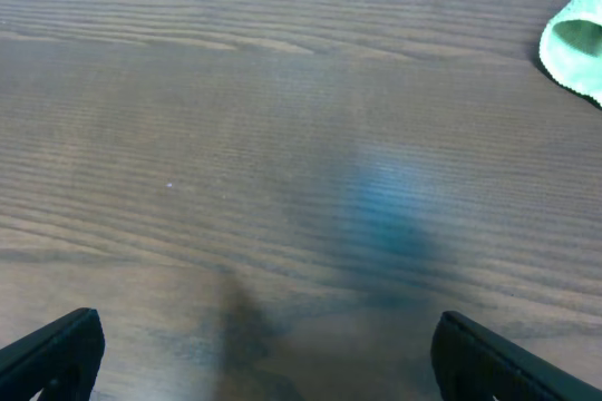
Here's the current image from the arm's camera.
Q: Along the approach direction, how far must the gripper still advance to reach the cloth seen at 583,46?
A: 7.8 inches.
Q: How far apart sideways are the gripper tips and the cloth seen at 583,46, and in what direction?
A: 8.7 inches to the right.
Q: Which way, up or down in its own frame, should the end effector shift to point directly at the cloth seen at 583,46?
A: Up.
